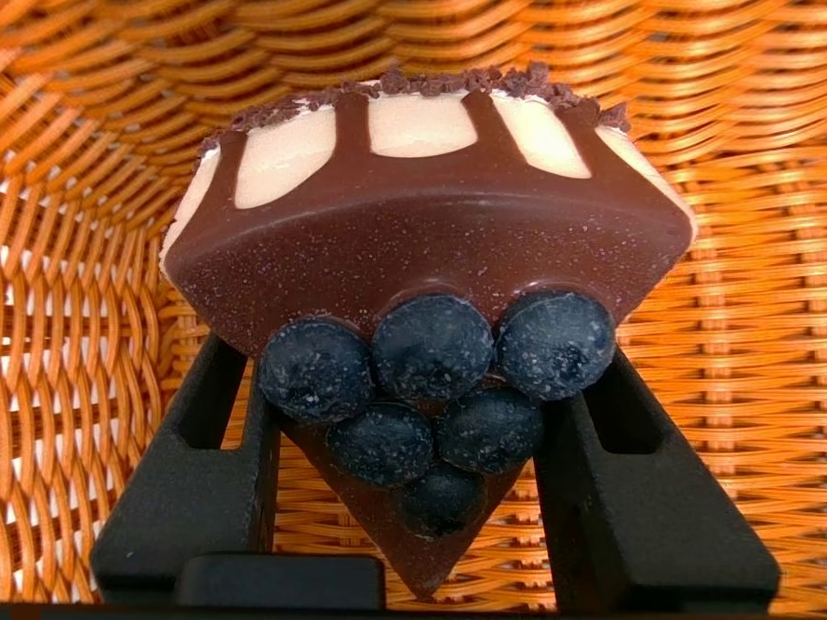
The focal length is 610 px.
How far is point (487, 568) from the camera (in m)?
0.155
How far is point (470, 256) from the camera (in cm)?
7.5
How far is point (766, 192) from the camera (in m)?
0.148
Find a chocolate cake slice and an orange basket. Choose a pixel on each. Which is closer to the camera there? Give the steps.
Chocolate cake slice: at (432, 226), depth ~ 7.2 cm
Orange basket: at (18, 88), depth ~ 12.5 cm
Compare the depths: 7.2 < 12.5
Closer: chocolate cake slice
